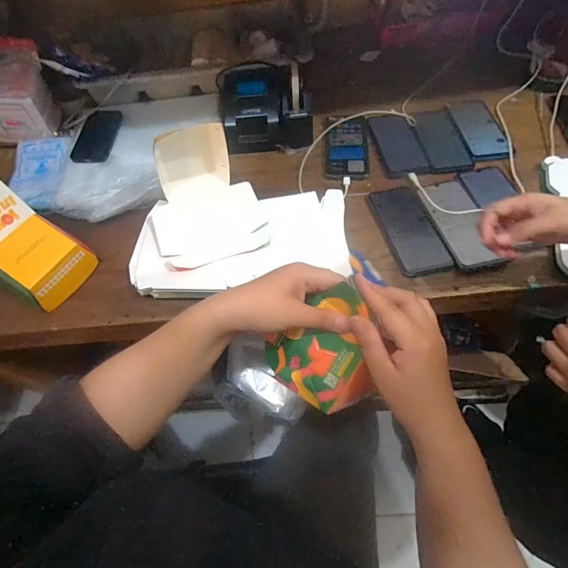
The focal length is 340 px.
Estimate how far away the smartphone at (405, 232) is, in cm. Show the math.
Opposite edges: (387, 190), (431, 274)
Real size across the view ~ 14.8 cm
Apparent size = sqrt((431 - 387)**2 + (274 - 190)**2) = 95 px
Distance from the camera = focal length * real size / apparent size = 340 * 14.8 / 95 = 53.0 cm
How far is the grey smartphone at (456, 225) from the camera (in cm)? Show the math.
Opposite edges: (440, 183), (487, 268)
Real size across the view ~ 15.0 cm
Apparent size = sqrt((487 - 440)**2 + (268 - 183)**2) = 97 px
Distance from the camera = focal length * real size / apparent size = 340 * 15.0 / 97 = 52.6 cm
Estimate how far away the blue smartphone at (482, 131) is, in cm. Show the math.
Opposite edges: (465, 101), (495, 160)
Real size across the view ~ 12.1 cm
Apparent size = sqrt((495 - 465)**2 + (160 - 101)**2) = 66 px
Distance from the camera = focal length * real size / apparent size = 340 * 12.1 / 66 = 62.3 cm
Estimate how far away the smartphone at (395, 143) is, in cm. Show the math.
Opposite edges: (379, 116), (404, 176)
Real size across the view ~ 12.0 cm
Apparent size = sqrt((404 - 379)**2 + (176 - 116)**2) = 65 px
Distance from the camera = focal length * real size / apparent size = 340 * 12.0 / 65 = 62.8 cm
